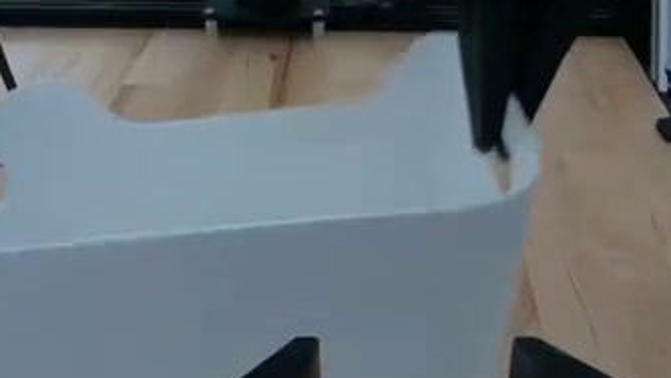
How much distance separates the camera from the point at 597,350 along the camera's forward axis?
356mm

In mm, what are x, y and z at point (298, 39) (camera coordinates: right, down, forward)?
(-37, -150, 682)

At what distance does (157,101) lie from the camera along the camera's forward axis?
0.58m

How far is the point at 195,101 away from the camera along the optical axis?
585 millimetres

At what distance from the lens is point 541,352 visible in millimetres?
95

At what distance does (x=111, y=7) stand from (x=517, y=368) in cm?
70.3

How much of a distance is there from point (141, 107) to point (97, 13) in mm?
194

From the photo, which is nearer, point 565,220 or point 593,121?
point 565,220

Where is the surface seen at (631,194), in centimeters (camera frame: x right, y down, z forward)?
(21.9, 0.4, 47.2)

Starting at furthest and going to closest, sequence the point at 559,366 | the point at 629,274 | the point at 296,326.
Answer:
the point at 629,274 > the point at 296,326 > the point at 559,366

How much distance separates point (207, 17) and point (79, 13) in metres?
0.14

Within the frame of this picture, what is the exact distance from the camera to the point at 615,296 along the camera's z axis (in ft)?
1.28

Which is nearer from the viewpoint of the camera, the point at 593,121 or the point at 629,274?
the point at 629,274

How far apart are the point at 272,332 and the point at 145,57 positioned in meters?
0.53

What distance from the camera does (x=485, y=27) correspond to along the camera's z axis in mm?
206

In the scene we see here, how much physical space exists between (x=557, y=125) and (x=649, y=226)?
0.443 ft

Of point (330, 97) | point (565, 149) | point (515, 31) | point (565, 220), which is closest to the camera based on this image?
point (515, 31)

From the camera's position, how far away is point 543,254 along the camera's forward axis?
0.42 m

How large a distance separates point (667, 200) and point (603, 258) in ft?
0.29

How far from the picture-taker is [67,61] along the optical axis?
2.139 ft

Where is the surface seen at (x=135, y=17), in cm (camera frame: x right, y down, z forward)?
(-20.8, -17.7, 71.2)

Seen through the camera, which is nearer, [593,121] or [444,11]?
[593,121]

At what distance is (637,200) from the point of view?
1.526 feet
